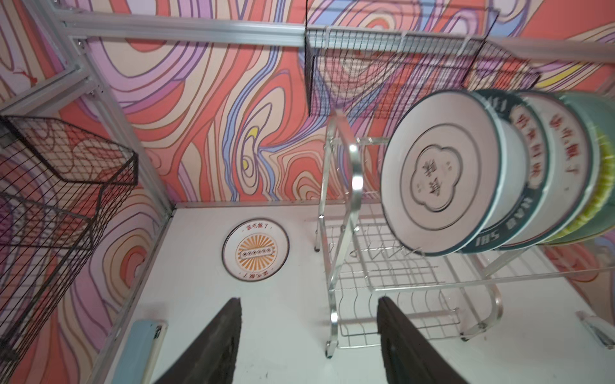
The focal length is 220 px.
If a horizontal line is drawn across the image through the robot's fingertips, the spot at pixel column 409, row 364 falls below it.
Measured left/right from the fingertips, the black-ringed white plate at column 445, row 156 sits 17.8 cm to the right.
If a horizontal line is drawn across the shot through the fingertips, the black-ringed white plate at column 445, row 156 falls above it.
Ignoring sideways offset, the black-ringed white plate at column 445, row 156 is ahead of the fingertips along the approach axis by 20.2 cm.
